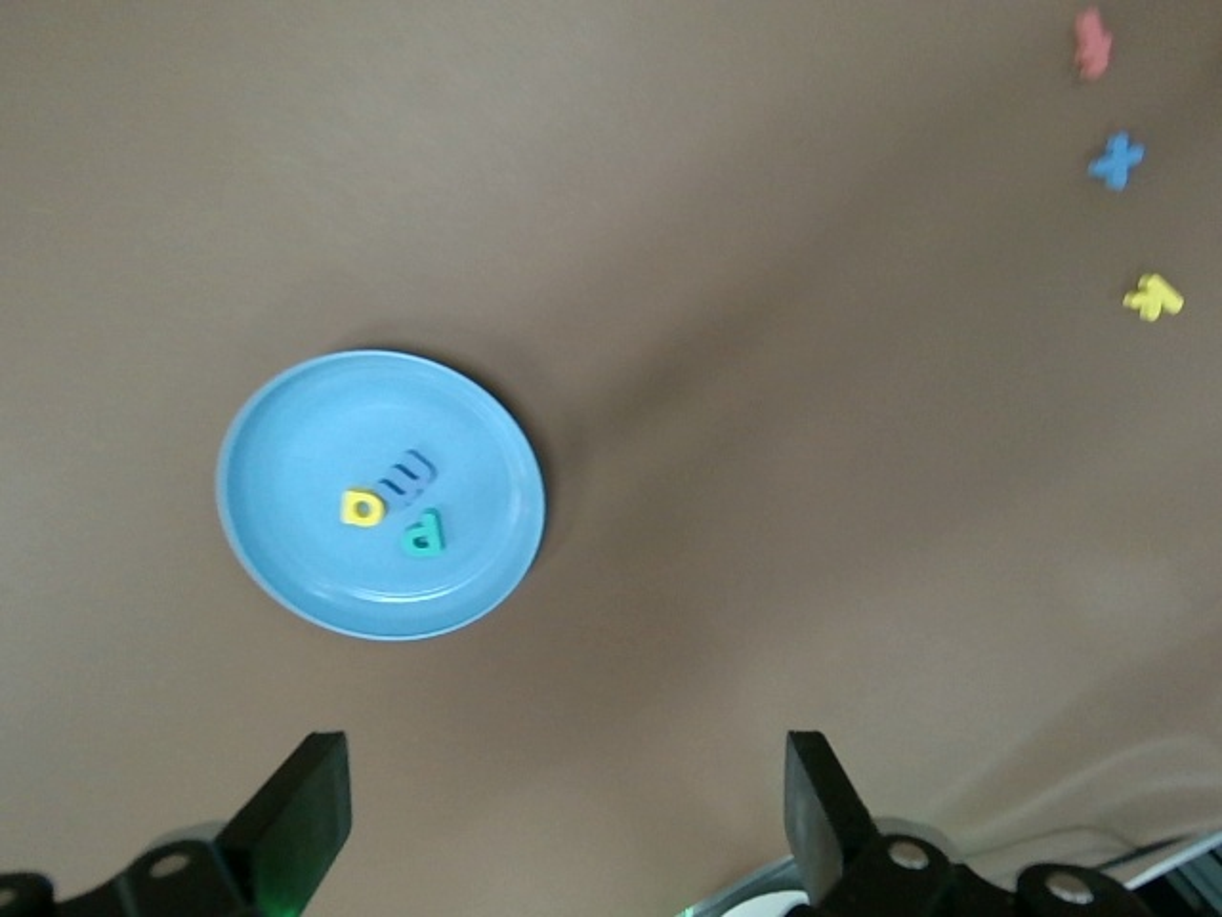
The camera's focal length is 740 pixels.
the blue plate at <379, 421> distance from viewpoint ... 46.3 cm
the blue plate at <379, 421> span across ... 19.7 cm
